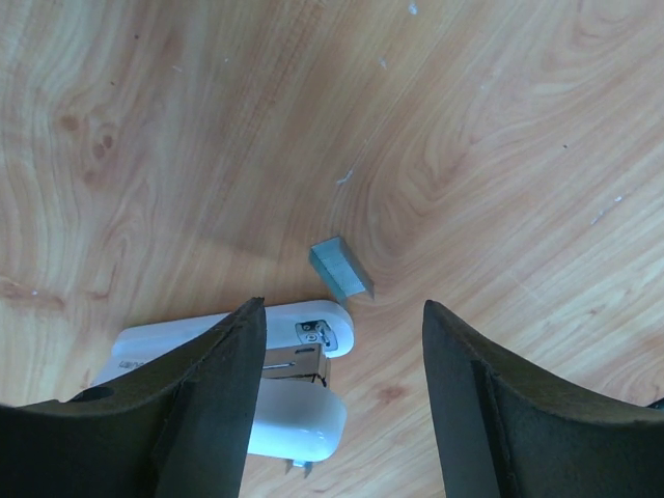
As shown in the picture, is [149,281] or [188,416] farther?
[149,281]

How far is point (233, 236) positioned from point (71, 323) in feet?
0.316

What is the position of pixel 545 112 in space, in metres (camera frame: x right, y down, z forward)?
(0.061, -0.039, 0.126)

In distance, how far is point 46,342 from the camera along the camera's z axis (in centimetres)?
21.1

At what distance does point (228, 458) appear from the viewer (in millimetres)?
101

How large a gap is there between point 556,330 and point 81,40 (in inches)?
7.75

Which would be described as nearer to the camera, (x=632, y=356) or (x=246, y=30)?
(x=246, y=30)

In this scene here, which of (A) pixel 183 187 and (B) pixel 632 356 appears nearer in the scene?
(A) pixel 183 187

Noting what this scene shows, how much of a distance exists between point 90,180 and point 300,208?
7.0cm

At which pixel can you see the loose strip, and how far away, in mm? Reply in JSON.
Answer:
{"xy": [339, 267], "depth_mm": 167}

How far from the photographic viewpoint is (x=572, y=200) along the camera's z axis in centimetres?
14.5

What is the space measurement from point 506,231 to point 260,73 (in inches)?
3.77

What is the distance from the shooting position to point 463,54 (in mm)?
118

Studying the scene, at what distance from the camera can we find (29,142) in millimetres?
143

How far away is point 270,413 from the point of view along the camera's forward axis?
14.6cm

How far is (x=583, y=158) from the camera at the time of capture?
13.5 centimetres

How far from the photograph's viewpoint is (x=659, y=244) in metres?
0.154

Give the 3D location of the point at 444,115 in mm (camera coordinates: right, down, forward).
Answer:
(33, -39, 129)
